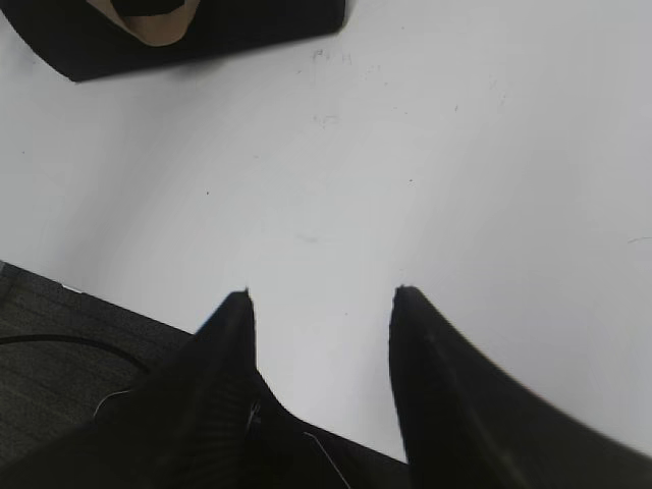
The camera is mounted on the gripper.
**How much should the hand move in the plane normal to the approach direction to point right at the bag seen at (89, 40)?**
You'd move 17.8 centimeters to the left and 4.2 centimeters up.

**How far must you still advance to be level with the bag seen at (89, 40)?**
Estimated 32.8 centimeters.

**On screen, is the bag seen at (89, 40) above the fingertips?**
Yes.

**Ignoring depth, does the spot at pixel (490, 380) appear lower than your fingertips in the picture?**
Yes.

